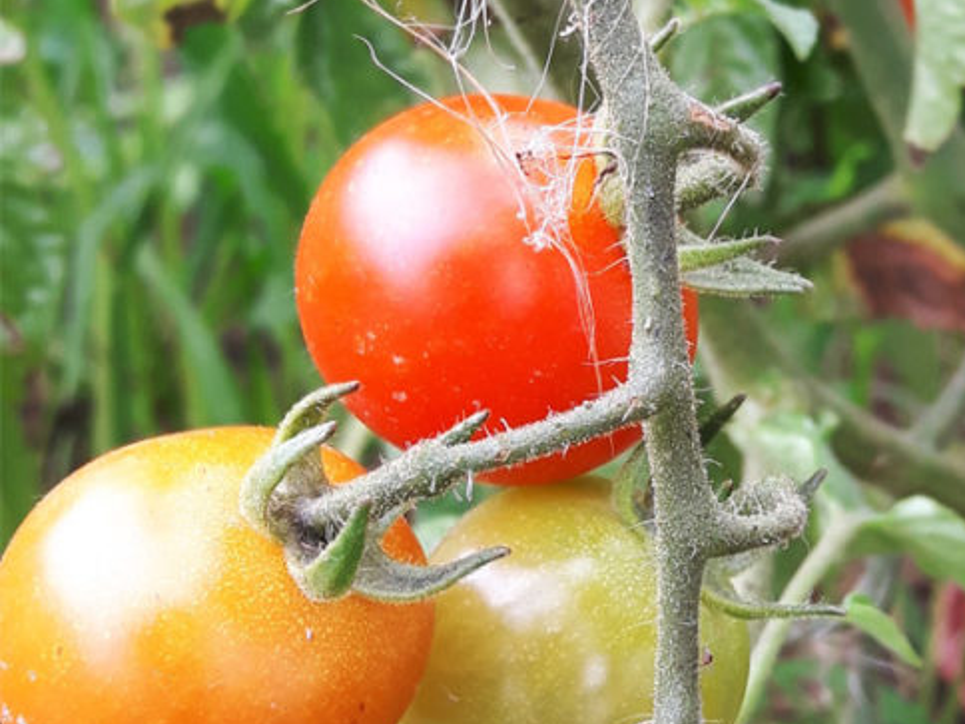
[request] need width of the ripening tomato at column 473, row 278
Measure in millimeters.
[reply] 34 mm
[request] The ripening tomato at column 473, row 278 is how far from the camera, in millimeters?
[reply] 203 mm
